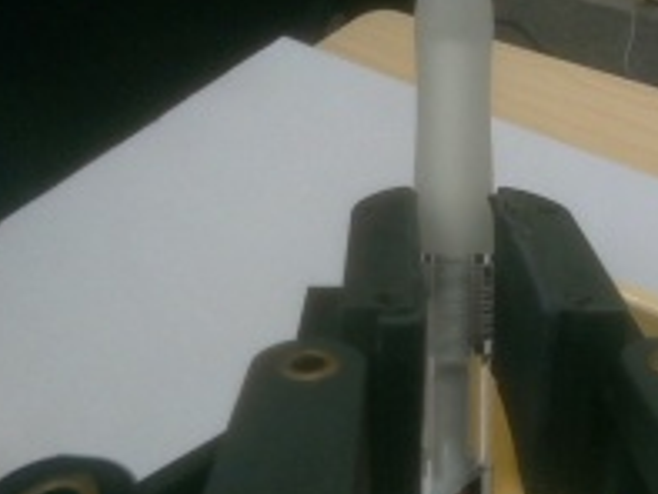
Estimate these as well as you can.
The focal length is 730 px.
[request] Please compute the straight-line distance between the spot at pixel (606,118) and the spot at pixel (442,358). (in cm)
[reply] 39.9 cm
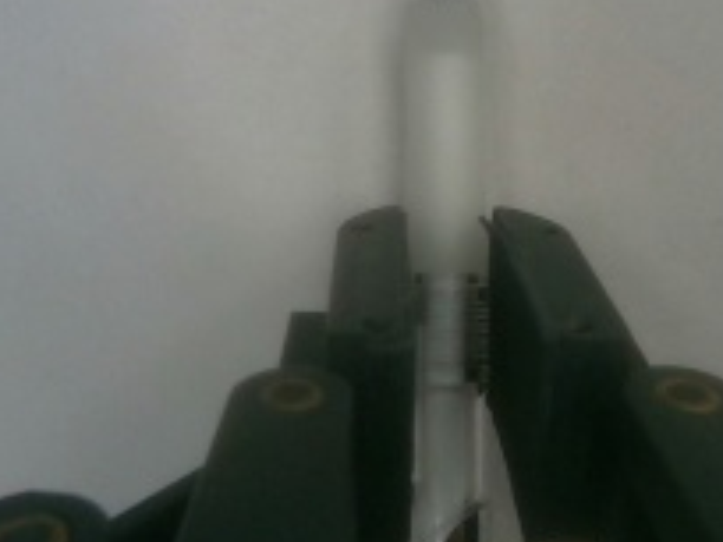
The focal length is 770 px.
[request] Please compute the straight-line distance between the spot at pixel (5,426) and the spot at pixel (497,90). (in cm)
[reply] 8.8 cm
